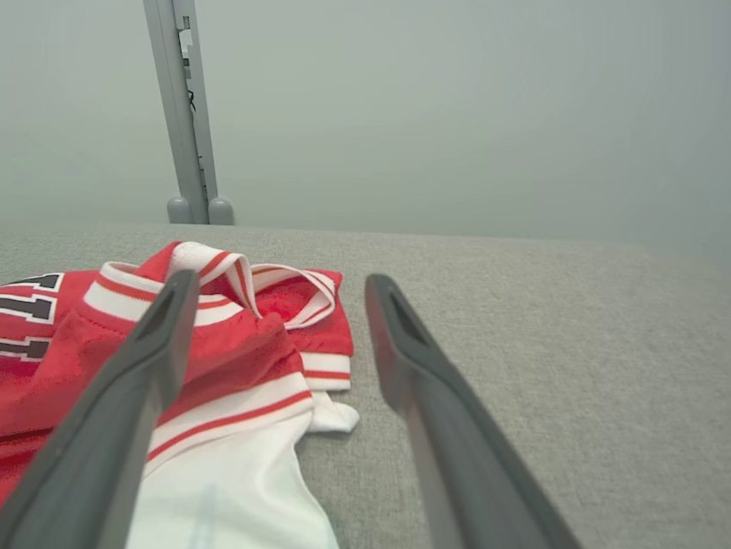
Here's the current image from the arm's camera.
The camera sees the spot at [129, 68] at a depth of 21 inches.
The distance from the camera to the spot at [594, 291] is 13 inches.
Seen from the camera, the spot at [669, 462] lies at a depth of 8 inches.
